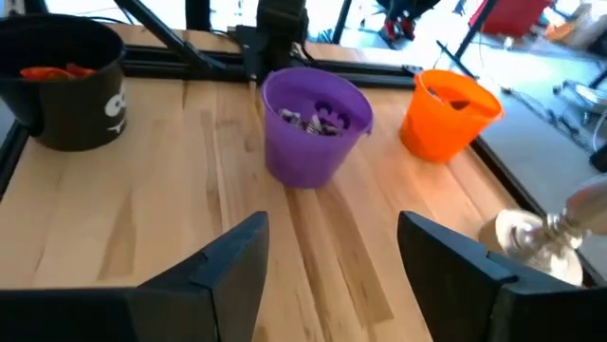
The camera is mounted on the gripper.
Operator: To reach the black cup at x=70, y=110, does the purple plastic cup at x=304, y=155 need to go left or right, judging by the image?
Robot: left
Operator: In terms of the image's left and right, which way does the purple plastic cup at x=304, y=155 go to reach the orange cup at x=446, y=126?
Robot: right
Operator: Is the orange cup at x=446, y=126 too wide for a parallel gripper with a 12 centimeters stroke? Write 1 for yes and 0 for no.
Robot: 1
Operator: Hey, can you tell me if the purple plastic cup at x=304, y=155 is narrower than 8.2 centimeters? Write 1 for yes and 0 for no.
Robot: 0
